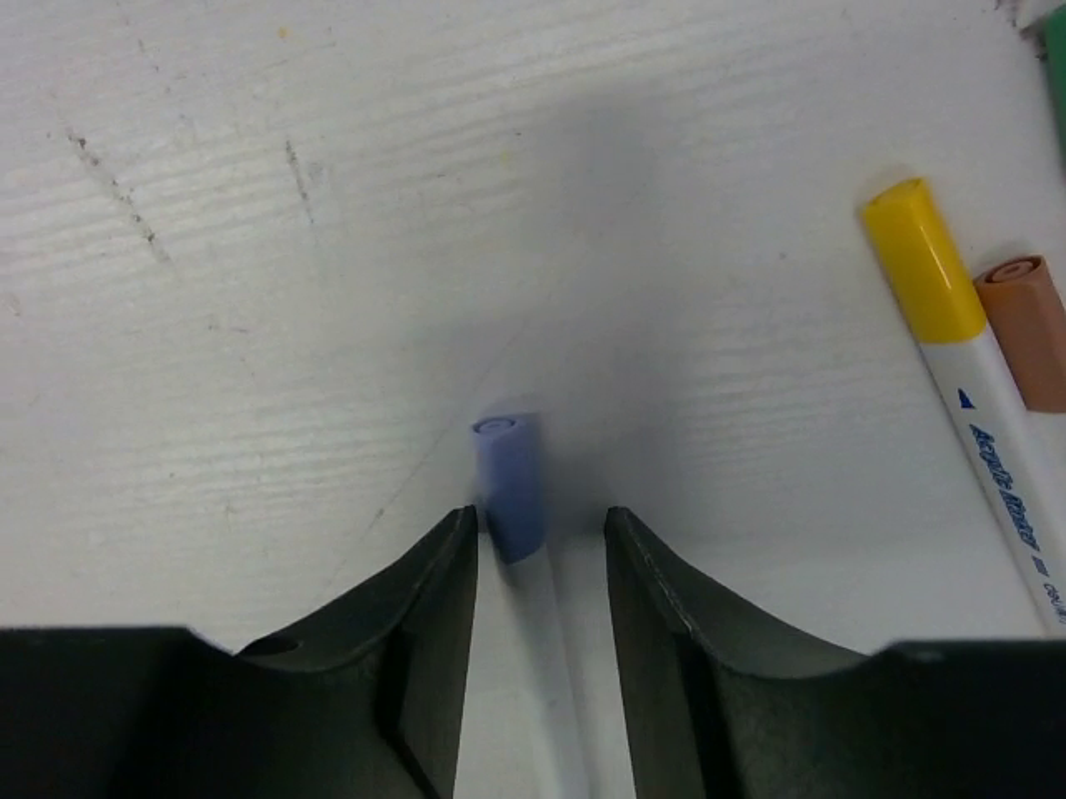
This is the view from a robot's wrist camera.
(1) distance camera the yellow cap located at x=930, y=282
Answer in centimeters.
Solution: Approximately 12 centimeters
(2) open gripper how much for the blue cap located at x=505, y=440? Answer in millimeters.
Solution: Approximately 14 millimeters
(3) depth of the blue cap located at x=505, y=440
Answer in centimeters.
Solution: Approximately 14 centimeters
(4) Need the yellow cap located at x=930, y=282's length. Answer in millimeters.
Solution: Approximately 32 millimeters
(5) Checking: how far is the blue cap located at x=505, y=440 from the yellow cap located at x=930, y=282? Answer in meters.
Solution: Approximately 0.09 meters
